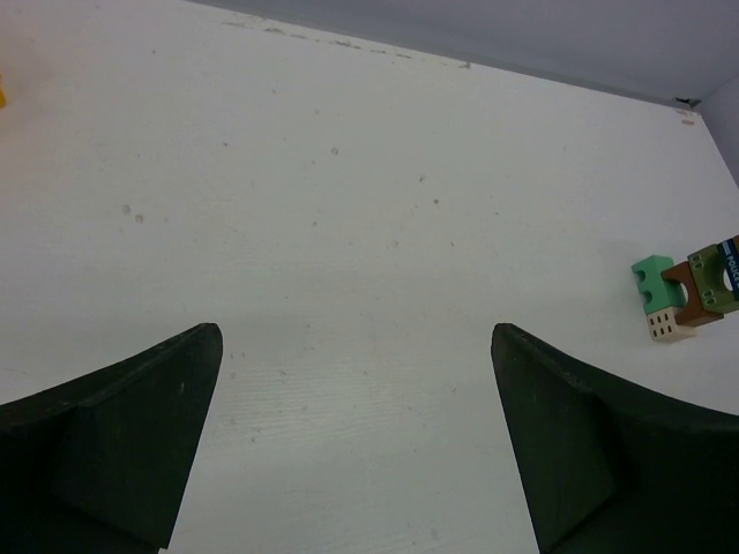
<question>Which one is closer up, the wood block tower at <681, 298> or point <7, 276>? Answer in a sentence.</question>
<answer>The closer one is point <7, 276>.</answer>
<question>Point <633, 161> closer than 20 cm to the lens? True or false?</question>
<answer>false</answer>
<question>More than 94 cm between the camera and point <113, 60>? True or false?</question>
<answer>false</answer>
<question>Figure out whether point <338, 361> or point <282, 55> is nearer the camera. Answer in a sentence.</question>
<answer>That would be point <338, 361>.</answer>
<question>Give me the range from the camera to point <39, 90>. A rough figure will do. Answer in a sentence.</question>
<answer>I'd estimate 35 cm.</answer>
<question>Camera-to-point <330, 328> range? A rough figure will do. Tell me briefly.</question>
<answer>Roughly 36 cm.</answer>
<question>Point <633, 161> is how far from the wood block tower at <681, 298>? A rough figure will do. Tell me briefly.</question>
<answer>About 22 cm.</answer>
